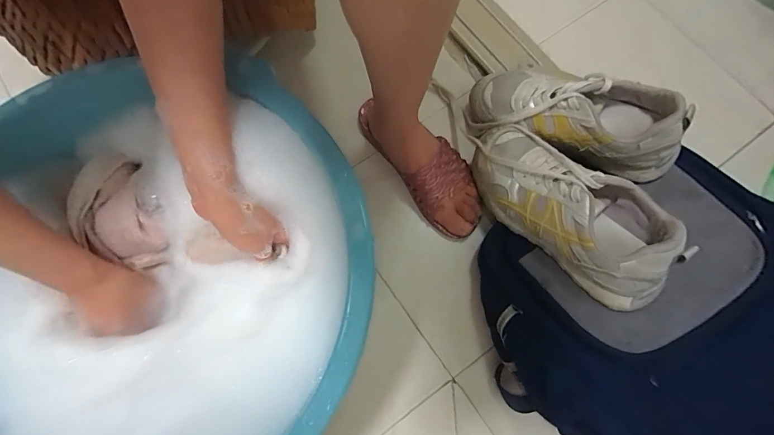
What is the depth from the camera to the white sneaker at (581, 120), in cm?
46.0
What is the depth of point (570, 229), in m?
0.368
